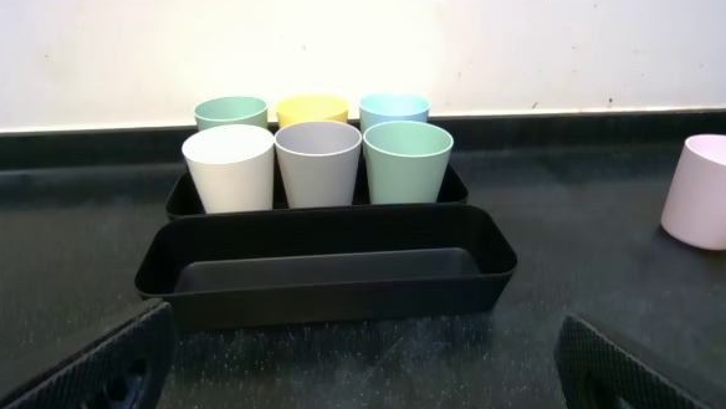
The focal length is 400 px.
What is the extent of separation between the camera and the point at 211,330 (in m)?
0.28

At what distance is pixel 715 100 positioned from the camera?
60.1 centimetres

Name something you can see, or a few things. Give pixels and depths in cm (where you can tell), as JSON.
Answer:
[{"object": "pink cup", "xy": [709, 192], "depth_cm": 35.7}, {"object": "empty black tray", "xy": [328, 275]}]

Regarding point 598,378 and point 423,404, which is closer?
point 598,378

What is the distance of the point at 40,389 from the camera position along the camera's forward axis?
60 millimetres

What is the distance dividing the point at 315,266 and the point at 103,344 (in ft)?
0.90

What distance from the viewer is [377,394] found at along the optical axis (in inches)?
9.81

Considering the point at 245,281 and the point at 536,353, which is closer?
the point at 536,353

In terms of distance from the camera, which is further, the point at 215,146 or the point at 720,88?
the point at 720,88

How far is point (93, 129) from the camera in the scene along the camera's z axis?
489mm

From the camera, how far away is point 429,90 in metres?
0.54

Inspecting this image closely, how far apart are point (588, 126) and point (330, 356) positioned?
49.8cm

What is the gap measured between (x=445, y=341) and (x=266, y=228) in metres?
0.17

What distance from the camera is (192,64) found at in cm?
48.7

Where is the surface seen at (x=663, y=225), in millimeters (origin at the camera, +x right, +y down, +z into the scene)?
(300, 21, 412)

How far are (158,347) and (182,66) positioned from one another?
0.48 metres

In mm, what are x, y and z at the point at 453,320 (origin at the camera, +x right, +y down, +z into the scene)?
(67, 87, 304)

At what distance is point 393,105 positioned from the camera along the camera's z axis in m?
0.47
